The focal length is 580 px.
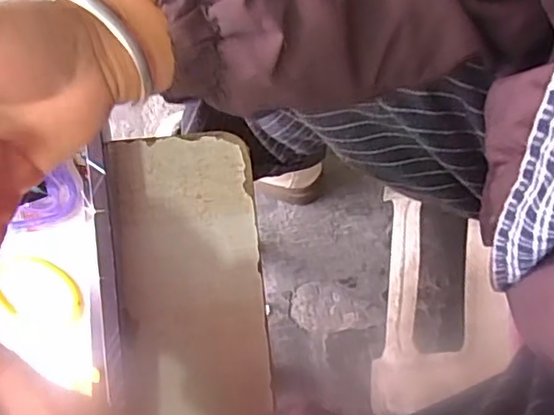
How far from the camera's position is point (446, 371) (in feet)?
2.005

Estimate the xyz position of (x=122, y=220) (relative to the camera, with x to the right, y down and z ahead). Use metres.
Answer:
(-0.103, 0.008, 0.369)

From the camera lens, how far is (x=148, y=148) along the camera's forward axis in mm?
381

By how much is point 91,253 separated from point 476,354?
14.51 inches

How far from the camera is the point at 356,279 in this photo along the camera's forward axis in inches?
32.21

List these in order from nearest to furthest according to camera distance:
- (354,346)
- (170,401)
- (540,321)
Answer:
(540,321) → (170,401) → (354,346)

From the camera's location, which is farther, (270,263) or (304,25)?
(270,263)

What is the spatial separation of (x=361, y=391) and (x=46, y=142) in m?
0.639

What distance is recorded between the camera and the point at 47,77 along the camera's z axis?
223 mm

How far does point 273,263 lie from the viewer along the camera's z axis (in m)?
0.811

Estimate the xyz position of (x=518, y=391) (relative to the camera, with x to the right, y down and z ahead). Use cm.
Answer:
(15.0, 11.7, 39.5)

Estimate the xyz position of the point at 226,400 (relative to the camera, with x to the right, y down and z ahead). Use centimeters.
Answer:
(-3.2, 11.8, 35.6)

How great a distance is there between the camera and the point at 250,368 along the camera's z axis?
0.362 m

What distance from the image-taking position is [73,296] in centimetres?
36.3

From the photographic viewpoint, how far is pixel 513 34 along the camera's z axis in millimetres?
318

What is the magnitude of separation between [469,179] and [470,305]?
0.176 metres

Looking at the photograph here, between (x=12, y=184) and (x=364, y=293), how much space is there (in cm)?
61.9

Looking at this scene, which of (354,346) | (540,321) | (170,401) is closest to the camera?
(540,321)

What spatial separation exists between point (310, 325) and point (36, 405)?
60.6 cm

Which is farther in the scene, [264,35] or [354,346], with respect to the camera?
[354,346]

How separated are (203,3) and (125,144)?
15.2cm

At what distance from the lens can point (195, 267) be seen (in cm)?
37.0
